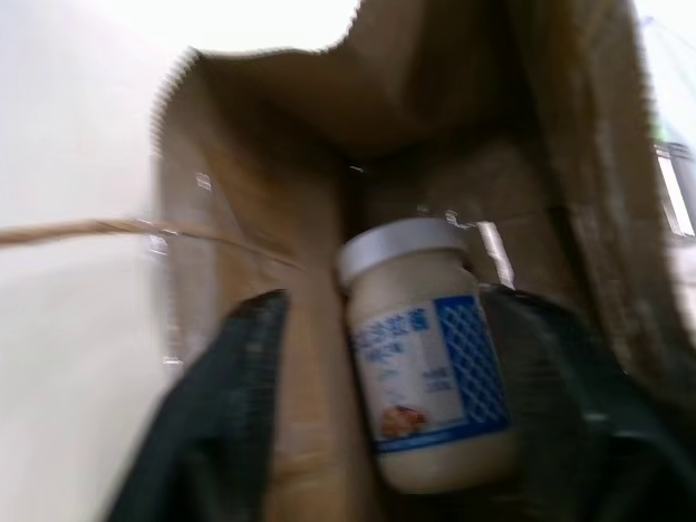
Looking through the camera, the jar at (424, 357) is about 12.8 centimetres away.
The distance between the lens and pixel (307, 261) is 14.4 centimetres.
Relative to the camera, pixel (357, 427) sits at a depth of 13.9 centimetres.
